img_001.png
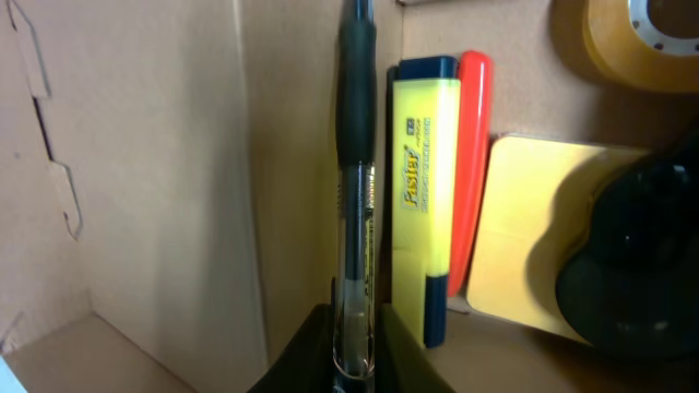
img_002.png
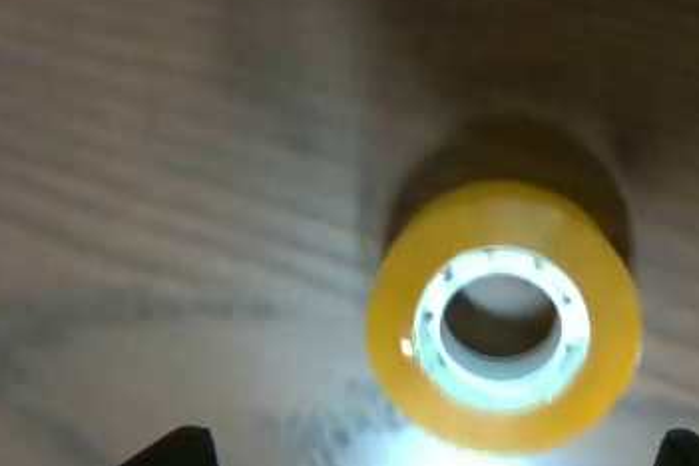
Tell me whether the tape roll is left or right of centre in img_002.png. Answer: Right
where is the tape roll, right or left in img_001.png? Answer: Right
